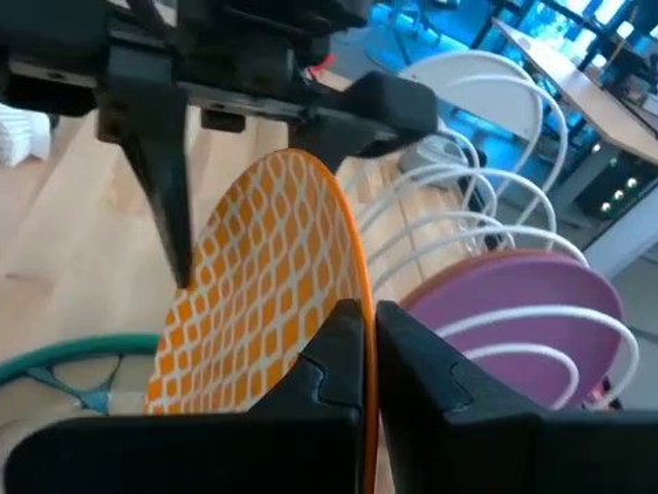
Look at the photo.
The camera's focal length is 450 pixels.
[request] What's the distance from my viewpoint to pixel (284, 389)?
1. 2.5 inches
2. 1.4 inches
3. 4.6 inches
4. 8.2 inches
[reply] 1
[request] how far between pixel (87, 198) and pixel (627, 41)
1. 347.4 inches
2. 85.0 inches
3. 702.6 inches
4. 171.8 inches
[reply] 4
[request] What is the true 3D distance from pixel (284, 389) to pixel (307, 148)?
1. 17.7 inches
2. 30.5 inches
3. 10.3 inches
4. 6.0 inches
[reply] 4
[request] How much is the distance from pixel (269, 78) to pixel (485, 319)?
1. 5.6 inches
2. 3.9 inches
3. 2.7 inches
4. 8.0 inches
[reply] 4
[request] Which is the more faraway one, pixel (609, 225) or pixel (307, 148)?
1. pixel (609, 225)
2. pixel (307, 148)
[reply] 1
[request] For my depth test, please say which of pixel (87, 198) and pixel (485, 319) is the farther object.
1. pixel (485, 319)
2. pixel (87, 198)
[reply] 2
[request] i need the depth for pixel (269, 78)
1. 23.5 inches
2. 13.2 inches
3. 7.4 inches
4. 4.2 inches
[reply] 3
